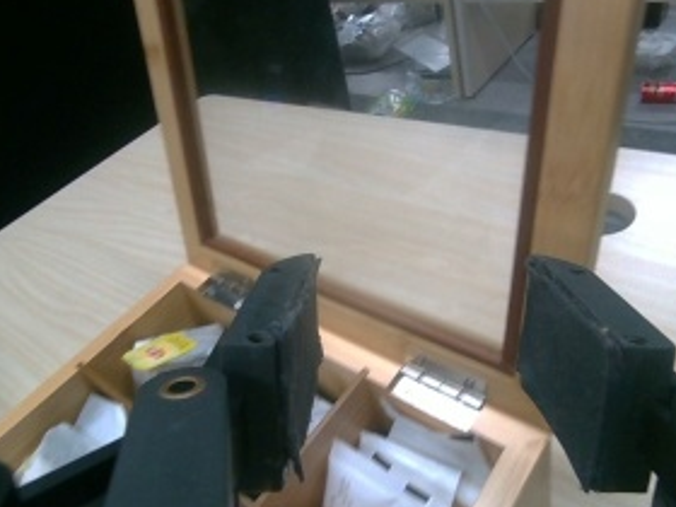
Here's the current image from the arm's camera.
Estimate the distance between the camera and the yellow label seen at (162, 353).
Around 27.7 cm.
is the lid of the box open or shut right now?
it's open
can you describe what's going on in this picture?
a dark two-fingered gripper is reaching over a compartmented box that sits on a light wood-grain table. the box holds small, mostly white packets, one with a yellow patch. there's some clutter in the background, including a small red object.
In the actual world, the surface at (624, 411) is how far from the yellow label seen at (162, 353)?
24.6 cm
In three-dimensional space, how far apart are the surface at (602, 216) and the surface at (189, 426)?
roughly 13.5 cm
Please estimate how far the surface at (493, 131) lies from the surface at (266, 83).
It comes to 11.1 cm.
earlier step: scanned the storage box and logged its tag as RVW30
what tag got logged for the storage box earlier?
the tag logged for the box was RVW30.
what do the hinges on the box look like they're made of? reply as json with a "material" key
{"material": "metal"}
